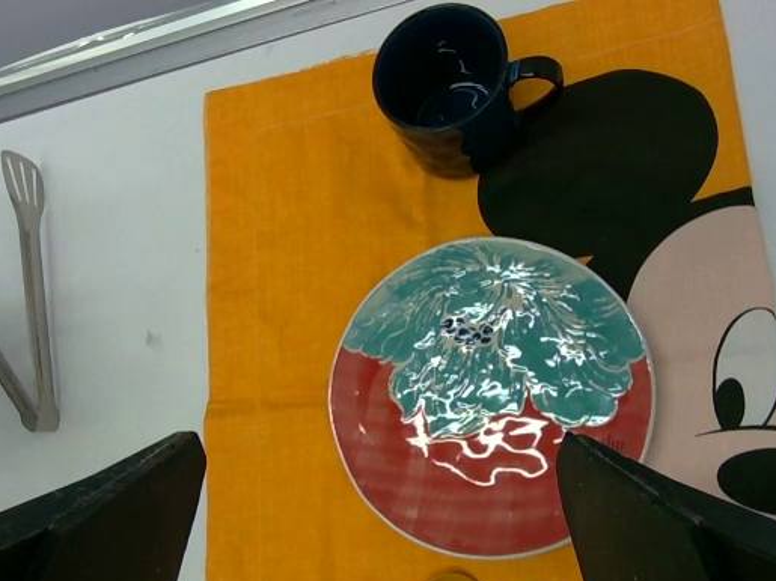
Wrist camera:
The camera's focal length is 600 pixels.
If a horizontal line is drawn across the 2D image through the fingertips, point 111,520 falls below it.
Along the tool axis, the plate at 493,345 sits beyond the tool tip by 20 centimetres.
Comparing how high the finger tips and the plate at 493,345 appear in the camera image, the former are lower.
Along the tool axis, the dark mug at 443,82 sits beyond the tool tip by 37 centimetres.
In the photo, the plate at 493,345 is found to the right of the gripper.
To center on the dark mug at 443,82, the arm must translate right.
